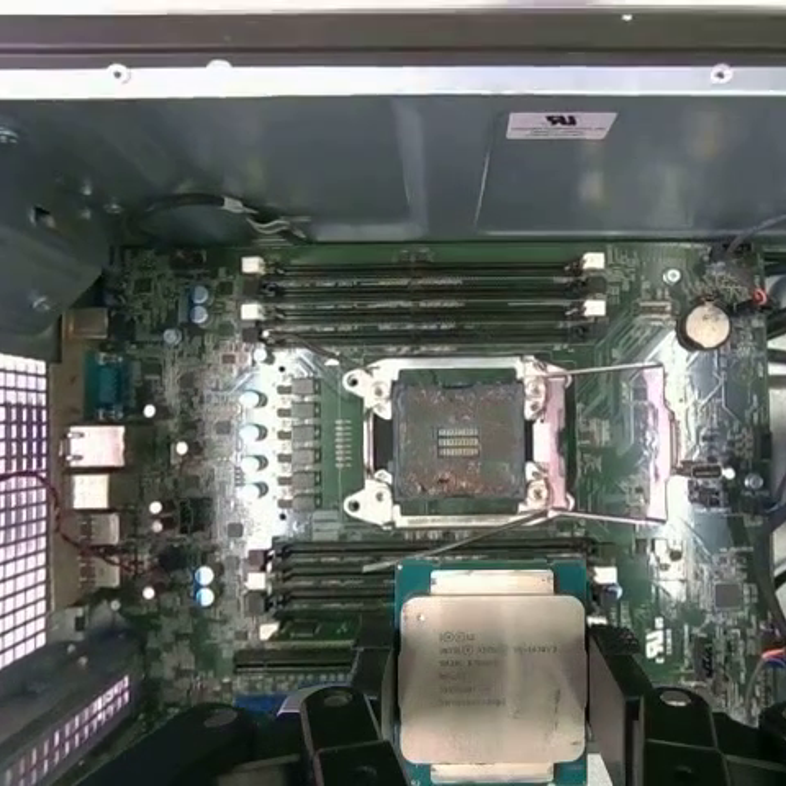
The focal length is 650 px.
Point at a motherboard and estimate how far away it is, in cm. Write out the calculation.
Position in the image: (311, 416)
Edge pixels: (71, 480), (767, 480)
Span in pixels = 767 - 71 = 696 px
Actual span ≈ 30.1 cm
Depth = focal length × actual span / span in pixels = 650 × 30.1 / 696 = 28.1 cm
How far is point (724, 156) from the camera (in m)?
0.206
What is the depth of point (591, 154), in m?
0.209
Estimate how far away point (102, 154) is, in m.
0.201
